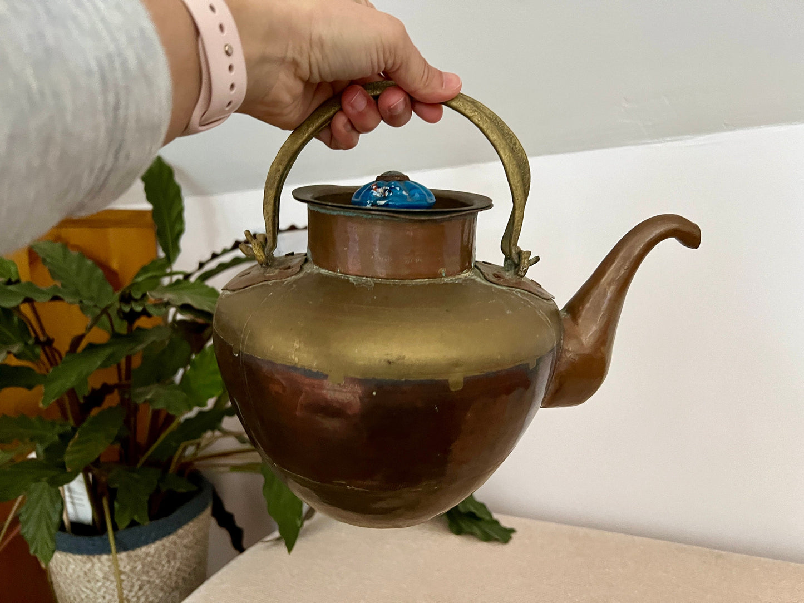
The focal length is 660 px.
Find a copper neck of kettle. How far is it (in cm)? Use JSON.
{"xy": [390, 243], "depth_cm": 32.5}
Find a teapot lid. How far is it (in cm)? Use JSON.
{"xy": [392, 198], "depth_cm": 33.9}
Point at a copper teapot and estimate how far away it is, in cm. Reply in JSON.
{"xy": [407, 339], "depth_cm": 29.5}
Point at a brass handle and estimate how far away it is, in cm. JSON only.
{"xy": [458, 104], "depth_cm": 35.4}
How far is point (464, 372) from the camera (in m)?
0.297
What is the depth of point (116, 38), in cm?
23.5
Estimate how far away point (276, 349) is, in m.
0.306
